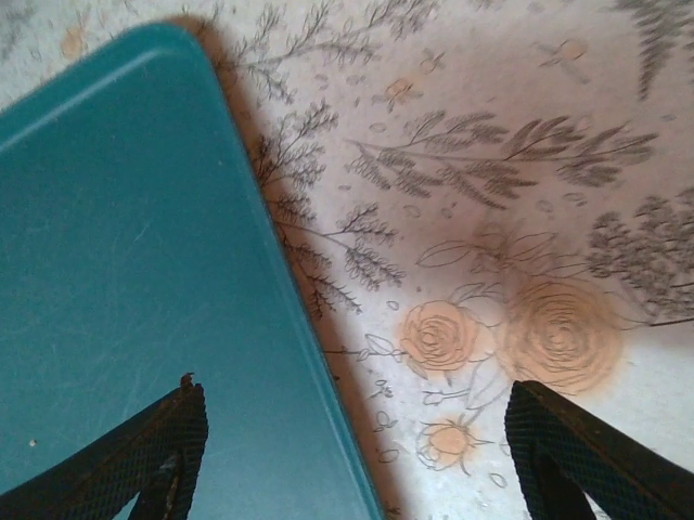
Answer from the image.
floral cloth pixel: 521,163
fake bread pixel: not visible
